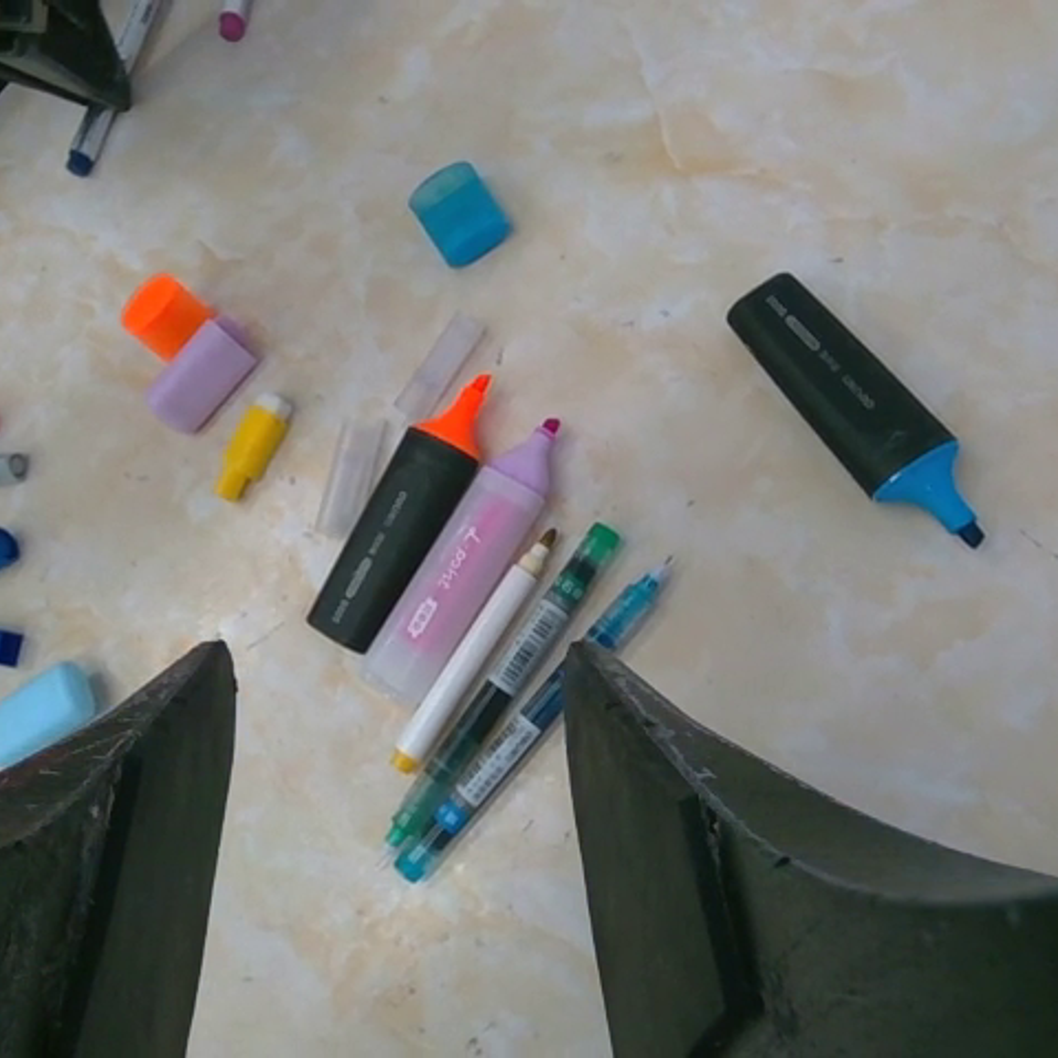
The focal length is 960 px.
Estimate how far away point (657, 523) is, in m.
0.29
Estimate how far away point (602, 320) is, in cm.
32.0
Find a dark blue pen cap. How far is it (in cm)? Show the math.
Pixel: (455, 208)
Endpoints: (434, 175), (484, 253)
Size in the image = √((484 − 434)² + (253 − 175)²) = 93 px
Physical size ≈ 3.3 cm
Depth = focal length × physical size / size in the image = 960 × 3.3 / 93 = 34.1 cm
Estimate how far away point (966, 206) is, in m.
0.29
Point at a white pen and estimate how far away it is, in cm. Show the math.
Pixel: (512, 594)
Endpoints: (398, 769), (552, 530)
Size in the image = √((552 − 398)² + (769 − 530)²) = 284 px
Physical size ≈ 8.8 cm
Depth = focal length × physical size / size in the image = 960 × 8.8 / 284 = 29.7 cm
